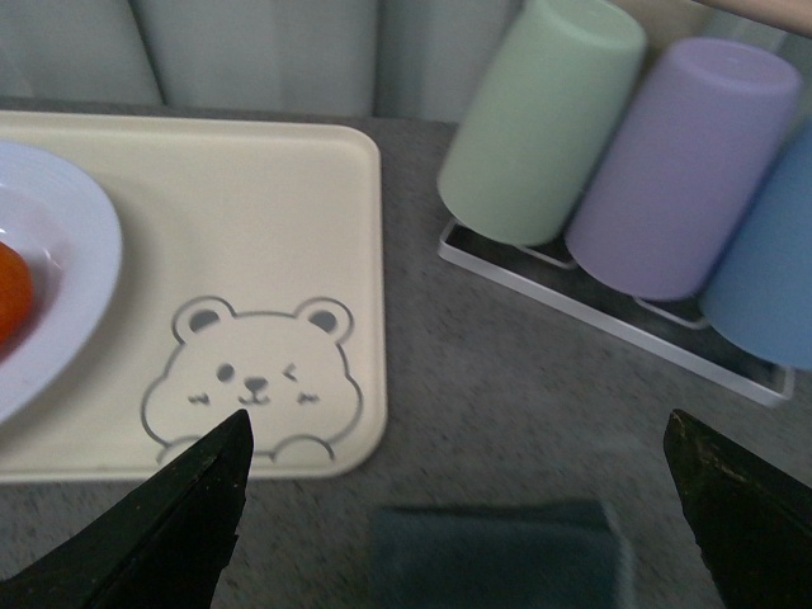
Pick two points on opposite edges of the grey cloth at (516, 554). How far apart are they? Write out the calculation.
Real span ≈ 11.8 cm
Edge pixels: (371, 554), (629, 554)
Apparent span = 629 − 371 = 258 px
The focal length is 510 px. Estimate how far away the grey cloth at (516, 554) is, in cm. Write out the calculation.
Depth = focal length × real span ÷ apparent span = 510 × 11.8 ÷ 258 = 23.3 cm
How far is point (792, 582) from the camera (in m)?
0.072
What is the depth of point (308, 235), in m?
0.352
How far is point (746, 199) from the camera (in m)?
0.233
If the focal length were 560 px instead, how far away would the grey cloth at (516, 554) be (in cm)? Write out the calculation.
Depth = focal length × real span ÷ apparent span = 560 × 11.8 ÷ 258 = 25.6 cm
